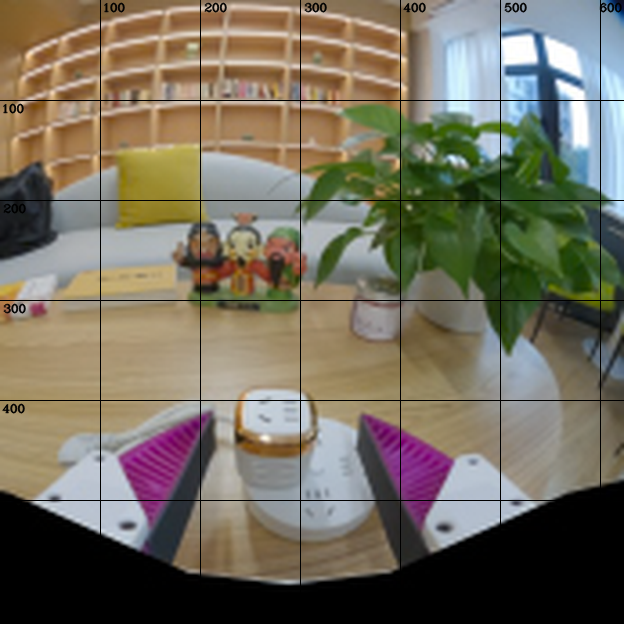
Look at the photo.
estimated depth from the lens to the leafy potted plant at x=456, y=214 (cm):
30
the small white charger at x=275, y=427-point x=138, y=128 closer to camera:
small white charger at x=275, y=427
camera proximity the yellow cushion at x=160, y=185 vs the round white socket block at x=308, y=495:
round white socket block
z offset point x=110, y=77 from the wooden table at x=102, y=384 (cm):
138
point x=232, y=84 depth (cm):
213
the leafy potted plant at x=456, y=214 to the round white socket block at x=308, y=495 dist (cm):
29
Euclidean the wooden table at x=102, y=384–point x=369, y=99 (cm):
318
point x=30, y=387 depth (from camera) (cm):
24
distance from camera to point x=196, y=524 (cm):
17
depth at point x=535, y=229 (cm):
22
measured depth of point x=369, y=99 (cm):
250
